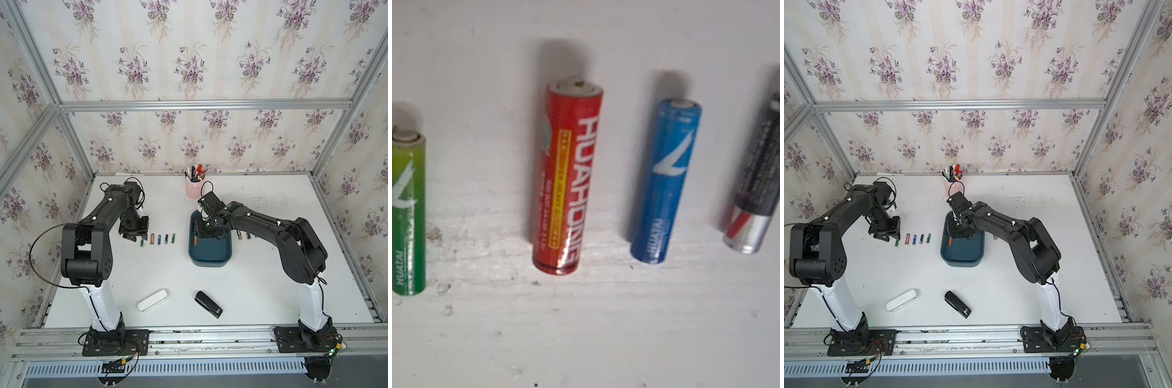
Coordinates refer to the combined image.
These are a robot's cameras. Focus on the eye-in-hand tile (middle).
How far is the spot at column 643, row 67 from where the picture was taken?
5.3in

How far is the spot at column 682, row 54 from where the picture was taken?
5.4in

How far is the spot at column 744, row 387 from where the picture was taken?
8.0in

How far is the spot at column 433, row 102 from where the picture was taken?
4.7in

